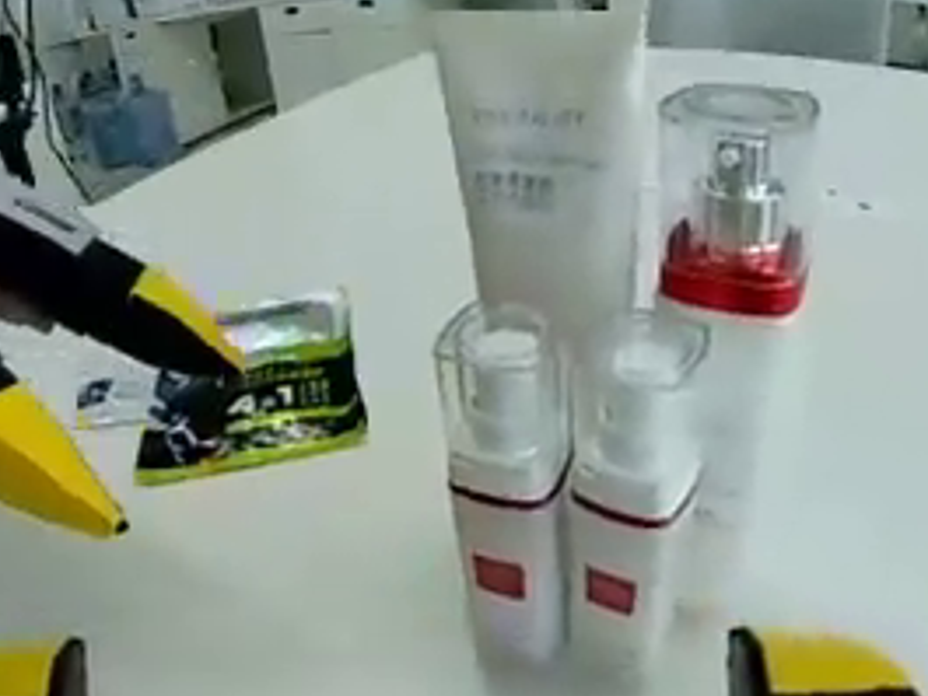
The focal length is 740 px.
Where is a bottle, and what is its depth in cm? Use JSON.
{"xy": [495, 351], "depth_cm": 16.7}
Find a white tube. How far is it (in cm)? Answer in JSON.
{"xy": [548, 117], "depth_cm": 17.8}
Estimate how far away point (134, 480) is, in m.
0.327
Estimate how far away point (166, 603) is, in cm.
26.0
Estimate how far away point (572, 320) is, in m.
0.197
